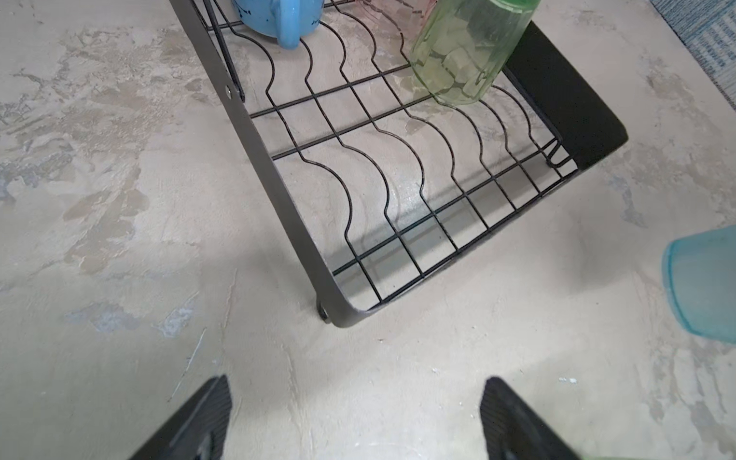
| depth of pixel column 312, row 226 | 24.6 centimetres. |
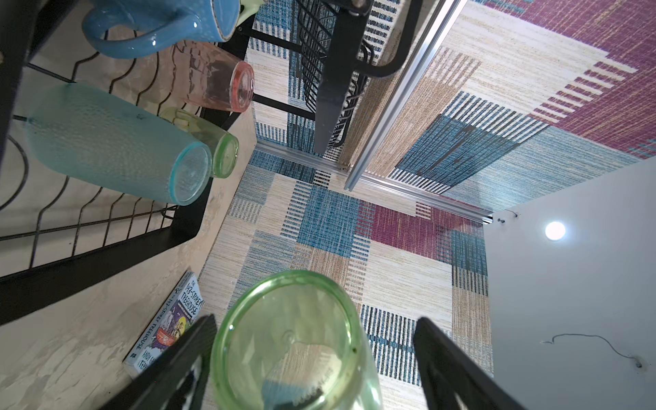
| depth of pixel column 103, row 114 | 18.4 centimetres. |
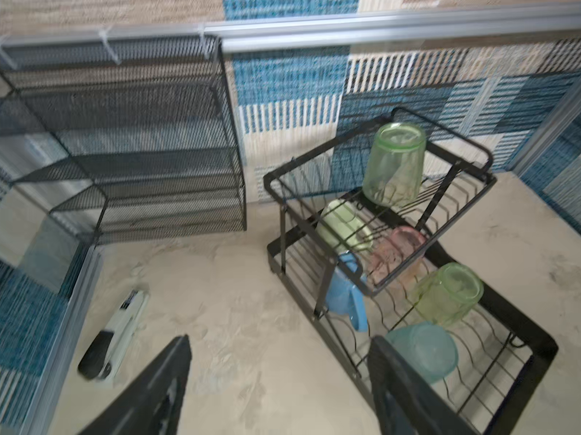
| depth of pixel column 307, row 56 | 42.8 centimetres. |
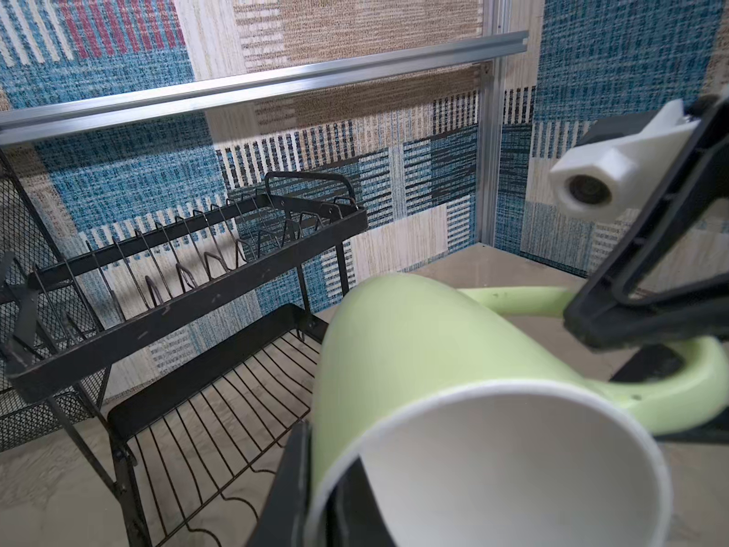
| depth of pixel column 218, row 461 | 34.2 centimetres. |
